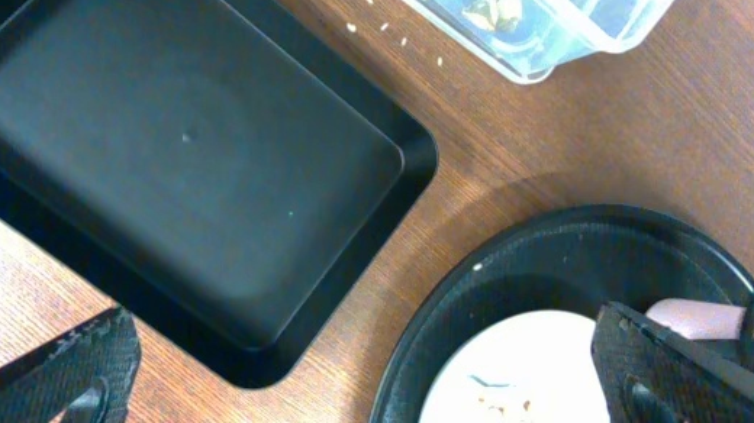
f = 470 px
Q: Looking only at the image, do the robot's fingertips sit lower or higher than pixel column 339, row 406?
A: higher
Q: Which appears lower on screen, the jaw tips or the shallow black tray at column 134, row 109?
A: the jaw tips
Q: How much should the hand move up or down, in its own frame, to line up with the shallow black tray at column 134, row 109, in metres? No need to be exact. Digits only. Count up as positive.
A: -0.03
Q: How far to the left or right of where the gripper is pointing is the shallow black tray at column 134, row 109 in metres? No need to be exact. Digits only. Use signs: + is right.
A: -0.15
